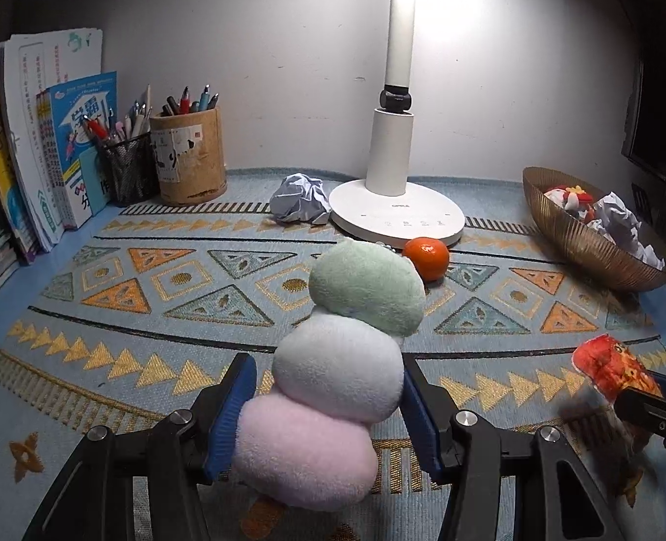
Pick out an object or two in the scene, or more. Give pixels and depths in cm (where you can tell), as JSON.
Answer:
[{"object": "books", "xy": [7, 160]}, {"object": "lamp", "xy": [400, 77], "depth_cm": 27.3}]

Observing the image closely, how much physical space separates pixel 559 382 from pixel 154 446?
239 millimetres

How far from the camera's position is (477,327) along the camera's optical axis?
20.6cm

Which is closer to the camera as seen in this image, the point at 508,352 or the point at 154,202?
the point at 508,352

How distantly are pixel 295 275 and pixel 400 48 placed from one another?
26.2 cm

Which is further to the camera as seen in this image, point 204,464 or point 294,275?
point 294,275

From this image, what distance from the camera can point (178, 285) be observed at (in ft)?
0.751

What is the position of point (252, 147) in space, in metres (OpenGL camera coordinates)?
(-0.115, 0.178, -0.398)

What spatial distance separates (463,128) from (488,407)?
1.200 feet

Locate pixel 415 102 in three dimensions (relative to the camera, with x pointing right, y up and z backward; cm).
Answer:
(11.3, 22.6, -35.1)

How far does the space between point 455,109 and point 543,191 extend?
19.7 cm

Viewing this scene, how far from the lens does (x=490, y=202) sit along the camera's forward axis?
0.401 metres

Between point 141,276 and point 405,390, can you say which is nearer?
point 405,390

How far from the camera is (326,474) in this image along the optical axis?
0.243ft

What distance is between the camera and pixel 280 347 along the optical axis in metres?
0.106

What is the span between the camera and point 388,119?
11.62 inches

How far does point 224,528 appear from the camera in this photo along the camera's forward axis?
3.67 inches

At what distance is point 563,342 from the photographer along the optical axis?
0.192m
